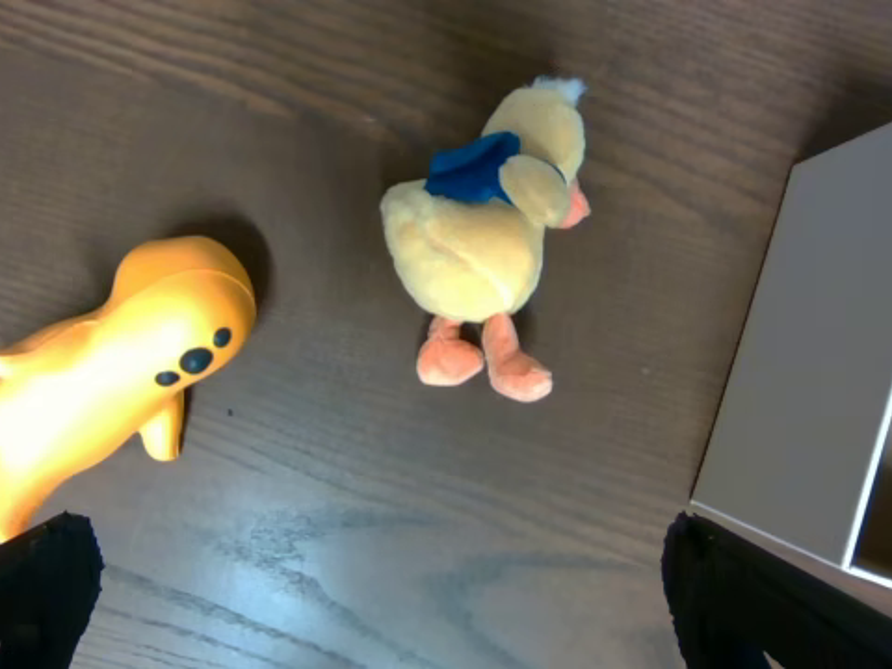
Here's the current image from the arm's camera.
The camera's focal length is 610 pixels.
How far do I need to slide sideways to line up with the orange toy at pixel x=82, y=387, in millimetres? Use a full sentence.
The side-to-side move that centers the gripper on the orange toy at pixel x=82, y=387 is 117 millimetres left.
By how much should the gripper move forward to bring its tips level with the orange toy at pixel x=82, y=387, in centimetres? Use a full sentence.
For the fingertips to be even with the orange toy at pixel x=82, y=387, the arm must advance 13.8 centimetres.
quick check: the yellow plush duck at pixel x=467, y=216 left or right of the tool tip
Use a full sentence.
Relative to the end effector, the yellow plush duck at pixel x=467, y=216 falls on the right.
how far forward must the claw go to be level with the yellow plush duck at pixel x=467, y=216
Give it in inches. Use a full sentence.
The axial distance from the jaws to the yellow plush duck at pixel x=467, y=216 is 6.9 inches.
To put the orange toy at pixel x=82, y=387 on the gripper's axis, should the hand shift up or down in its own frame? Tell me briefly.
It's down.
